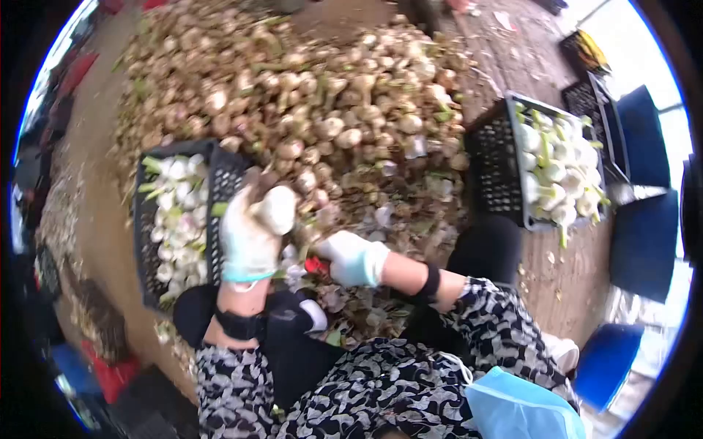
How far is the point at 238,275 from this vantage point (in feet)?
0.721

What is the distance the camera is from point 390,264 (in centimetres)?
27.6

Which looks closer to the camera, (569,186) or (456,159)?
(569,186)

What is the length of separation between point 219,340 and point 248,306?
64mm

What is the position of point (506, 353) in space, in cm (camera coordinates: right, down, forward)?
(17.4, 16.4, 17.5)

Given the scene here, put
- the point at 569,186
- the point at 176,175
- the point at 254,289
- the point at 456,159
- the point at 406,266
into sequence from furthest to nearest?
the point at 456,159 > the point at 176,175 > the point at 569,186 > the point at 406,266 > the point at 254,289

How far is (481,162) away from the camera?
0.528 m

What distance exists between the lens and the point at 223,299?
217 mm

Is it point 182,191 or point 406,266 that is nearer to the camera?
point 406,266

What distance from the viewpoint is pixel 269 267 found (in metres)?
0.248

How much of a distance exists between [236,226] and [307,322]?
14.31 inches

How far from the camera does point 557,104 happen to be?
0.572 metres

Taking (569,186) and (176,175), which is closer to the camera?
(569,186)

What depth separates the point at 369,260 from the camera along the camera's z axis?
27.2cm

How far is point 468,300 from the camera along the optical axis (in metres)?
0.253

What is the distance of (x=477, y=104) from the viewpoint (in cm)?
58.3

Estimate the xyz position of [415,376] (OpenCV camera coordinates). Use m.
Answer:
(0.072, 0.201, 0.211)

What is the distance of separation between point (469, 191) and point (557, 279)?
0.520m

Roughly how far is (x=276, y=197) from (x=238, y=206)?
0.172ft

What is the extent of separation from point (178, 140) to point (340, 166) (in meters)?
0.453

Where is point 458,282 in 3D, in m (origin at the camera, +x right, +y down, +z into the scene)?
(0.140, 0.097, 0.274)

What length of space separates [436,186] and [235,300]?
0.549m

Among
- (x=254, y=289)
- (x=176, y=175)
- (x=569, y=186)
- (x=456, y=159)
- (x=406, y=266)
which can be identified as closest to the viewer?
(x=254, y=289)
